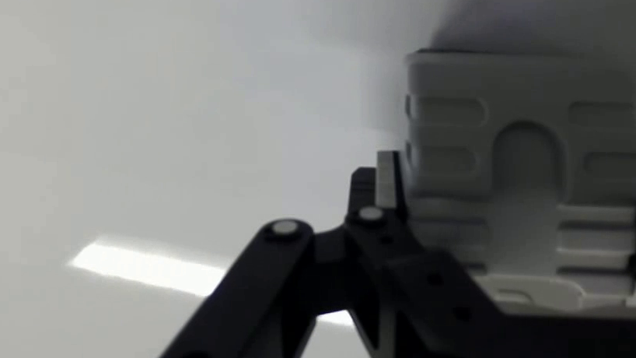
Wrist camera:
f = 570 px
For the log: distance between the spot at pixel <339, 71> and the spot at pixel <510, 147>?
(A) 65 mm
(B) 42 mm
(A) 65 mm
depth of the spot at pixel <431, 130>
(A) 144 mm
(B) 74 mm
(A) 144 mm
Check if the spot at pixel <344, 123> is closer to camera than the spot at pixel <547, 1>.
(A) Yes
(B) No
(B) No
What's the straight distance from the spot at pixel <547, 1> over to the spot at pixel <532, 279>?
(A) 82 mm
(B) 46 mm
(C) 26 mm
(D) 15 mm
(A) 82 mm
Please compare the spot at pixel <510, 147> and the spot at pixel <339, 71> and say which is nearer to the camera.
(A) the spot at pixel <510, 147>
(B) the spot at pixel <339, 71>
(A) the spot at pixel <510, 147>
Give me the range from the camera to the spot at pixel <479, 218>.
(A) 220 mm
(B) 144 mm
(B) 144 mm
